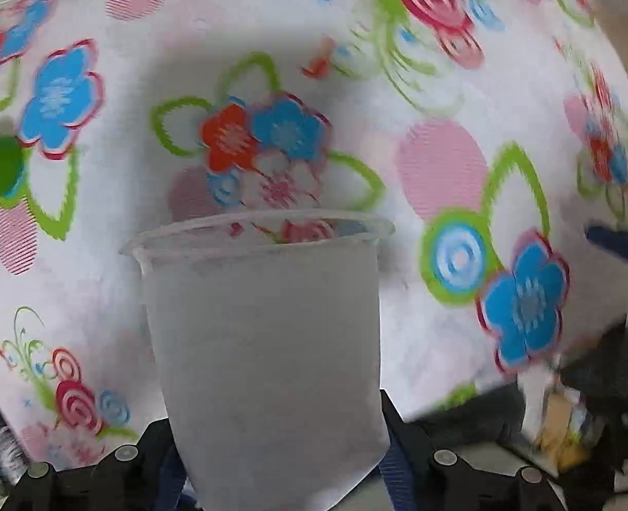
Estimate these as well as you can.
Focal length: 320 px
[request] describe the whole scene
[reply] A whitish, slightly see-through cup sits between two dark gripper fingers at the bottom of the view. Behind it is a white cloth printed with blue and red flowers, green leaf outlines, pink ovals and swirls. The lower right corner shows some blurry dark and tan clutter past the edge of the cloth.
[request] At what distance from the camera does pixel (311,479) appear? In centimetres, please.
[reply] 7.7
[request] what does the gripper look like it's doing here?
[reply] Gripping a cup
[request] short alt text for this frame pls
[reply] Whitish cup over floral tablecloth
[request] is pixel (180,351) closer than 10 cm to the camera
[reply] Yes
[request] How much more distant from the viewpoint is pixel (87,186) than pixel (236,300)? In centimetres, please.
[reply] 5.7
